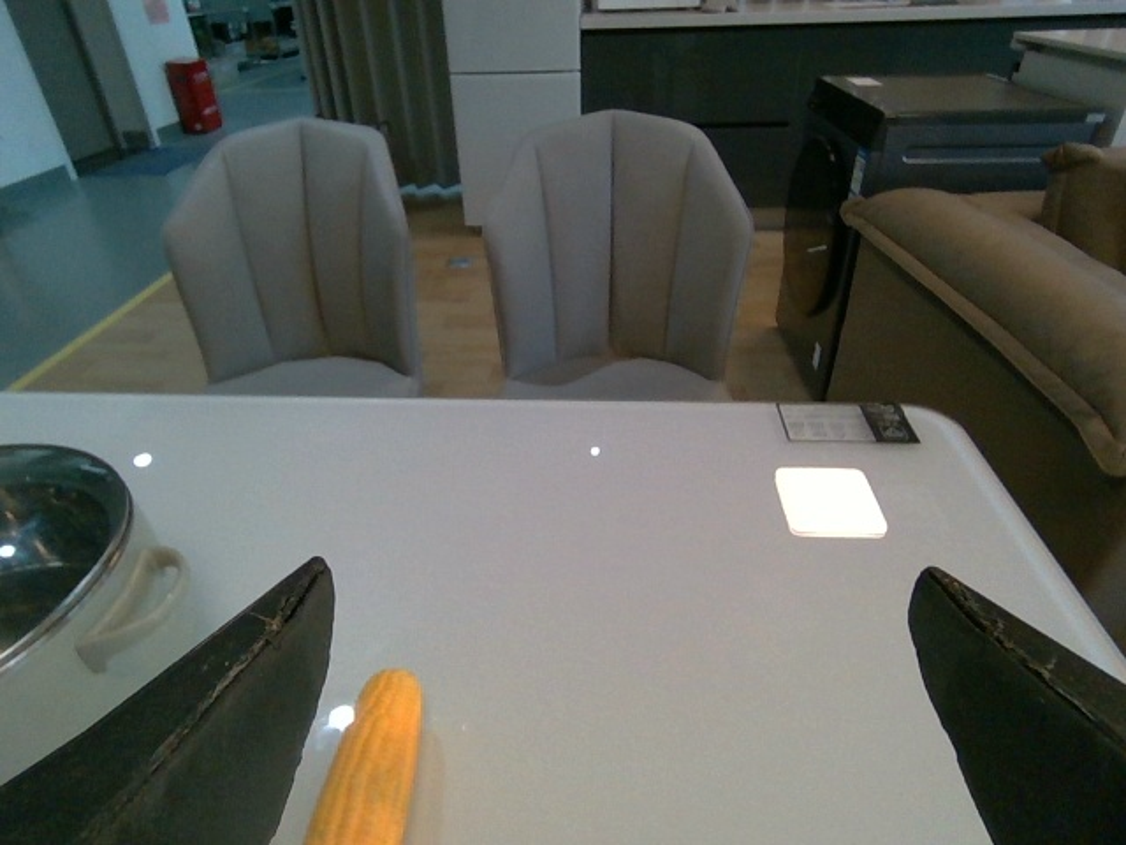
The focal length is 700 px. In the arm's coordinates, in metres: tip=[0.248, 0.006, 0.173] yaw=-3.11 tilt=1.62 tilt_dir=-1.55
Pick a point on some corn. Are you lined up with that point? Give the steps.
Corn: at (372, 763)
Spot straight below the gripper: below the picture
Error right in the picture ≈ -0.119 m
Error up in the picture ≈ 0.175 m
Picture right, in the arm's axes = (cos(yaw), sin(yaw)) = (cos(-3.11), sin(-3.11)) = (-1.000, -0.032)
Picture up, in the arm's axes = (-sin(yaw), cos(yaw)) = (0.032, -1.000)
Move = error right * picture right + error up * picture up = -0.119 * (-1.000, -0.032) + 0.175 * (0.032, -1.000) = (0.125, -0.171) m
Goal = tip + move = (0.248, 0.006) + (0.125, -0.171) = (0.373, -0.165) m
Length of the move = sqrt(0.125^2 + (-0.171)^2) = 0.212 m
Lined up (within 0.02 m)? 0.212 >= 0.02, so no
